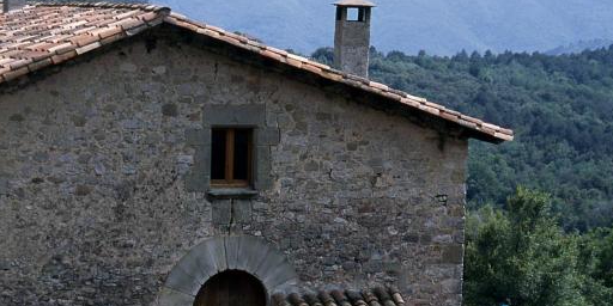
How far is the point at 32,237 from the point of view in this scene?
12.1 meters

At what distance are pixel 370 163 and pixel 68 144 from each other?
3428mm

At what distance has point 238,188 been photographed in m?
13.1

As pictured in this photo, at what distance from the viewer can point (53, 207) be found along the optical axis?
12.2 meters

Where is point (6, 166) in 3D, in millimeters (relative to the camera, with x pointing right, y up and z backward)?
(-3027, -139, -11957)

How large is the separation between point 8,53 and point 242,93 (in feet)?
8.24

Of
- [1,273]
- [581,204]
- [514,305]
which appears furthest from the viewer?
[581,204]

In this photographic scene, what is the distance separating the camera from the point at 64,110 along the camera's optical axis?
12162mm

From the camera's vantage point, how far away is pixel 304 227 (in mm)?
13280

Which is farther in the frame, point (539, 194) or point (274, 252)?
point (539, 194)

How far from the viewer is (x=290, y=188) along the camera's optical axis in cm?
1319

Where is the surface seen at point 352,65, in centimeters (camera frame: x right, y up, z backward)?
(63, 121, -1636)

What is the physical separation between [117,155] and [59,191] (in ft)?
2.35

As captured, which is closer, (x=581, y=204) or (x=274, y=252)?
(x=274, y=252)

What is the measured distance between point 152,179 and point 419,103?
3092 millimetres

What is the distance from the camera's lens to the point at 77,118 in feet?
40.1

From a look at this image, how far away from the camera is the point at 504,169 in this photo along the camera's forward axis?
60801 millimetres

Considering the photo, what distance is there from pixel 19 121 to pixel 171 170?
5.59 ft

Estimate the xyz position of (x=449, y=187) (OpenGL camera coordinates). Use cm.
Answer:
(165, -39, -1378)

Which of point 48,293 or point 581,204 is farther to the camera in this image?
point 581,204

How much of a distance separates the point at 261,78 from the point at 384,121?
1.53 metres

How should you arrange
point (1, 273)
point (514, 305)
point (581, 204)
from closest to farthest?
point (1, 273), point (514, 305), point (581, 204)

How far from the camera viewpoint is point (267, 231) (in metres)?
13.1
